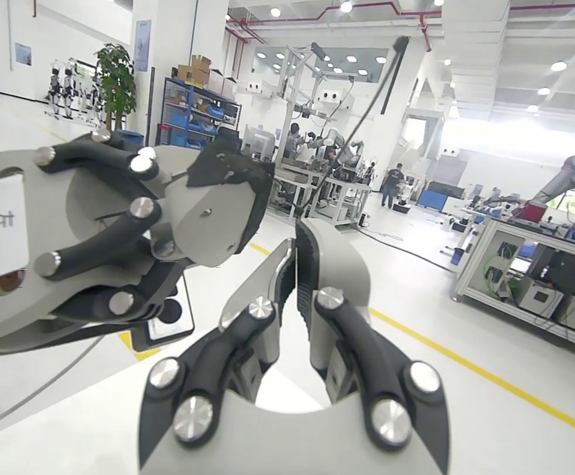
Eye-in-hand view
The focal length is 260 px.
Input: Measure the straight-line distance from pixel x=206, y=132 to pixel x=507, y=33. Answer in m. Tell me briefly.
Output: As the crow flies, pixel x=206, y=132 to pixel x=507, y=33 is 7.93 meters.
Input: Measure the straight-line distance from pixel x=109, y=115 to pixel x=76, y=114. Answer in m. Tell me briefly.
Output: As the crow flies, pixel x=109, y=115 to pixel x=76, y=114 is 2.54 meters.
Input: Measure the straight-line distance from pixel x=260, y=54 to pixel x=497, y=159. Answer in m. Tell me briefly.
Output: As the crow flies, pixel x=260, y=54 to pixel x=497, y=159 is 7.35 meters.
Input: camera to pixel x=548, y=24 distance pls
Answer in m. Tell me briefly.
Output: The scene depth at pixel x=548, y=24 is 5.92 meters.
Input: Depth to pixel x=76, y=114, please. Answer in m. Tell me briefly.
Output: Pixel x=76, y=114 lies at roughly 6.64 meters from the camera.
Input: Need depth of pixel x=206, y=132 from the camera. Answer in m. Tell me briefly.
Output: Pixel x=206, y=132 appears at a camera distance of 4.89 meters.
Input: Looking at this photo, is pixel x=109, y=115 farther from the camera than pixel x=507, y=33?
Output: No
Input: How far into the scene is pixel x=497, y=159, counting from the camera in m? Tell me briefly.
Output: From the lens, pixel x=497, y=159 is about 6.78 meters away.
